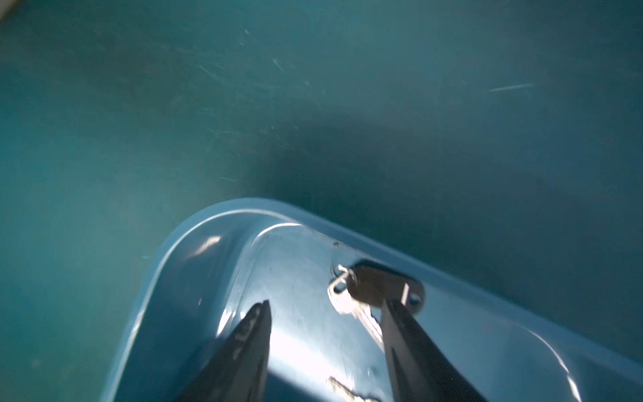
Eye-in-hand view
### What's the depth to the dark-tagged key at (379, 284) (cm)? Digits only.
15

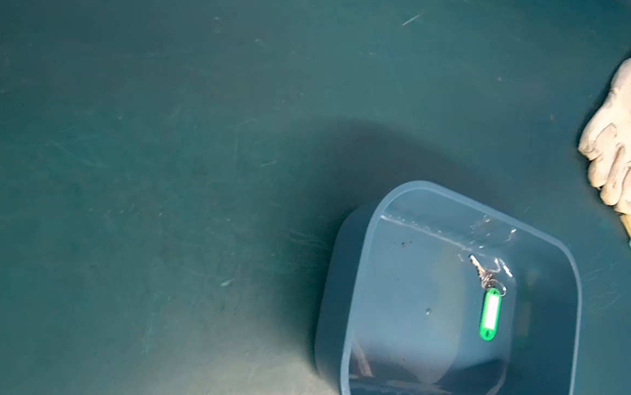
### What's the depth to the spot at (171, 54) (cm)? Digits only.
24

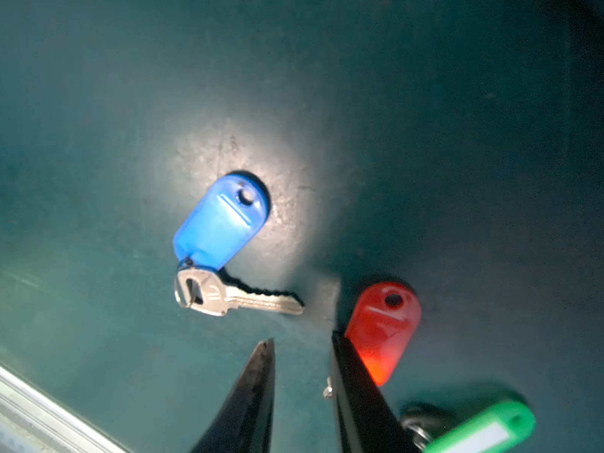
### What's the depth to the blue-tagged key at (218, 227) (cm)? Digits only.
9

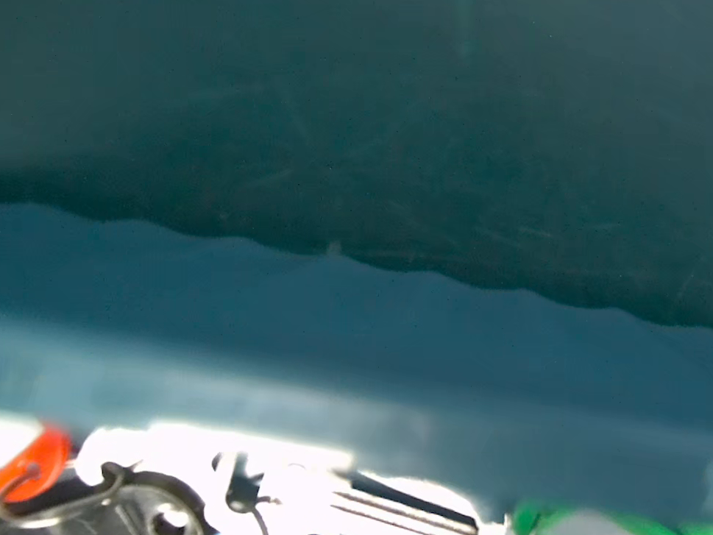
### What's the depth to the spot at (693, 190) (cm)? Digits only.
8

